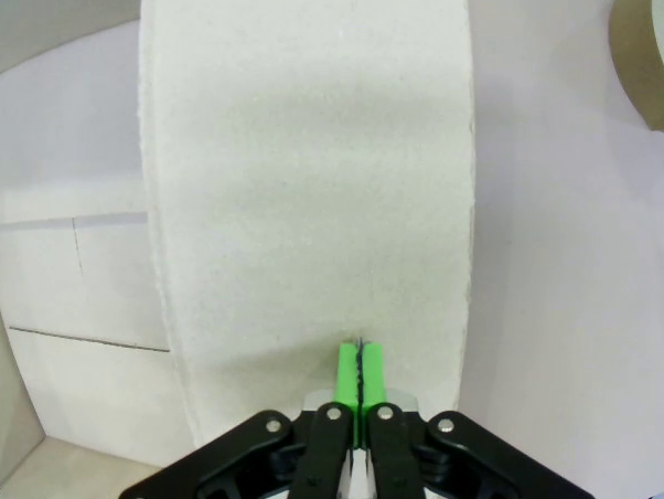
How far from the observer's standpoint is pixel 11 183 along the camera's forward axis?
229mm

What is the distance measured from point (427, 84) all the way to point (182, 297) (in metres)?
0.105

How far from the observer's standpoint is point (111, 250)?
0.774 feet

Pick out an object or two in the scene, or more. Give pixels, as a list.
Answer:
- tape roll [656,51]

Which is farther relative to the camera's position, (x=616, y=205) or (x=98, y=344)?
(x=98, y=344)

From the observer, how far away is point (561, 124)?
0.195 metres

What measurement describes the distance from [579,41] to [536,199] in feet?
0.344

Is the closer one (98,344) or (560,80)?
(560,80)

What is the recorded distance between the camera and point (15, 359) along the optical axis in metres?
0.272

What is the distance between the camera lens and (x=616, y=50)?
17.4 cm

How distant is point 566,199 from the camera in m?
0.205

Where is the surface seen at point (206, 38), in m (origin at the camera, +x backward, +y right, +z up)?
(-0.105, -0.039, 0.065)

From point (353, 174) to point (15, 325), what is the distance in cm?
33.2

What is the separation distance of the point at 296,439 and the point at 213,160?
0.273ft

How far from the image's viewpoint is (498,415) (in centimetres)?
24.5

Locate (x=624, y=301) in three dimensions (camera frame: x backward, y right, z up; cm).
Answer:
(-21.7, 20.2, -3.5)

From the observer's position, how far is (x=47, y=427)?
29.0cm

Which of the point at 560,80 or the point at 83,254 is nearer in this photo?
the point at 560,80
